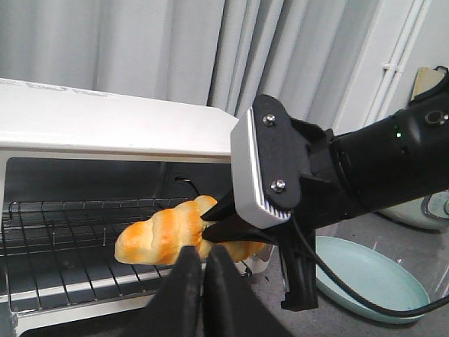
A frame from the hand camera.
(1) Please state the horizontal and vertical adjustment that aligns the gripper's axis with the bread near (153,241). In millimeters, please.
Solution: 43 mm left, 108 mm down.
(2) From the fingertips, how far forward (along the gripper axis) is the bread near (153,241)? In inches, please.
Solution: Approx. 7.6 in.
